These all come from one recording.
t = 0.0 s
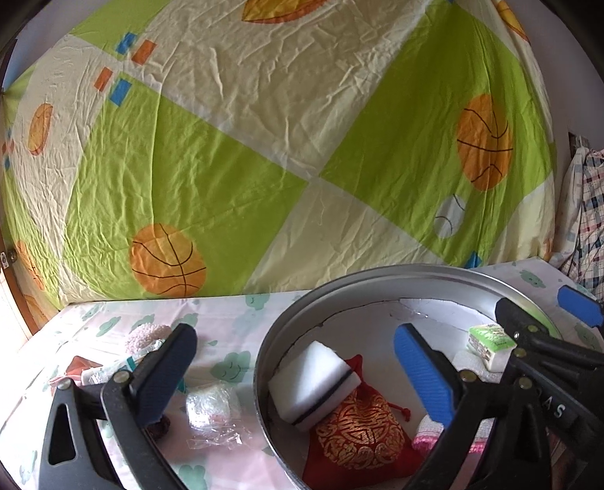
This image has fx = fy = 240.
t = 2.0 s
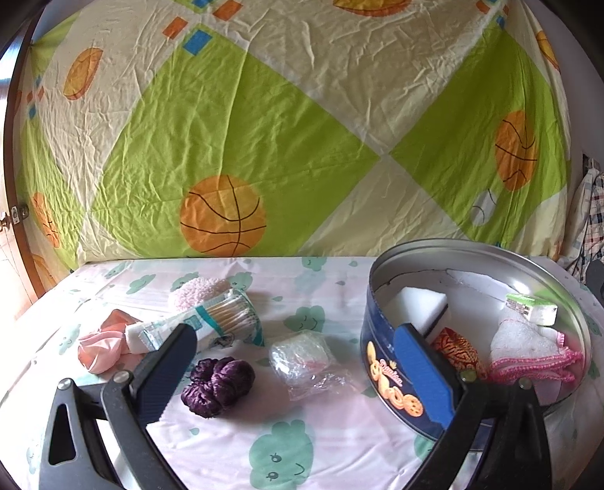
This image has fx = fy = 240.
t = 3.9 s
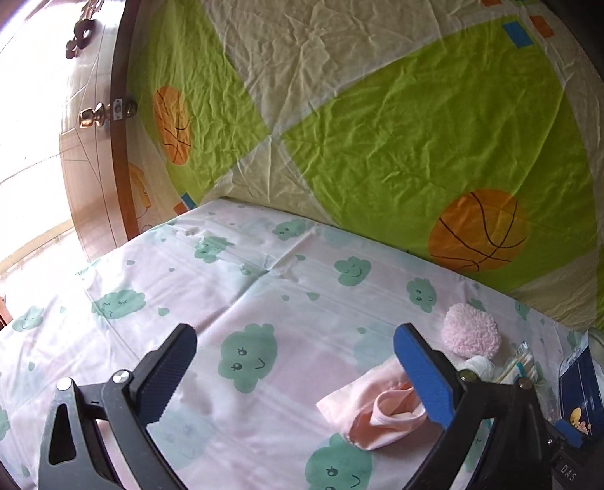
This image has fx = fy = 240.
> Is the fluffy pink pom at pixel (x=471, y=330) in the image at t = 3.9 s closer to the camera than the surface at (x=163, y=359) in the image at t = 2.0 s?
no
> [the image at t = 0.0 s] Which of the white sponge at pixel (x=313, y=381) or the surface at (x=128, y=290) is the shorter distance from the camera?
the white sponge at pixel (x=313, y=381)
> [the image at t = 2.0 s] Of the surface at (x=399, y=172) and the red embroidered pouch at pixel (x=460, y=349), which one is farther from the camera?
the surface at (x=399, y=172)
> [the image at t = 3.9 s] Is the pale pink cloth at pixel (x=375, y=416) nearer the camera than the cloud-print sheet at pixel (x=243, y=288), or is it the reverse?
the pale pink cloth
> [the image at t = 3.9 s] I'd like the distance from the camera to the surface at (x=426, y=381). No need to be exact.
about 7 cm
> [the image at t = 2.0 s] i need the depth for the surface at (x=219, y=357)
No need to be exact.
about 21 cm
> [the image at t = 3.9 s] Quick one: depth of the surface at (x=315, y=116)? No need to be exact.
about 28 cm
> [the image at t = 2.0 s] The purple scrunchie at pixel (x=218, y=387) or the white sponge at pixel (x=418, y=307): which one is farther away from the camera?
the white sponge
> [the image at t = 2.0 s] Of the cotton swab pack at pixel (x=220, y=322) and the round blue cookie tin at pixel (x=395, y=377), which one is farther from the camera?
the cotton swab pack
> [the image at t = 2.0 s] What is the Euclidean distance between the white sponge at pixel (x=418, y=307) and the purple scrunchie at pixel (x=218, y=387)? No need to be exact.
about 17 cm
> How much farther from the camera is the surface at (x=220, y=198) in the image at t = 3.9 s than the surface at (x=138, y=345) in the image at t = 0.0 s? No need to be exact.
22 cm
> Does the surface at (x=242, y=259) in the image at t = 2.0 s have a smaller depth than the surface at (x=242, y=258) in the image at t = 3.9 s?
no
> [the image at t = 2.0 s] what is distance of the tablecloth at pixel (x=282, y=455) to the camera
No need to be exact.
about 12 cm
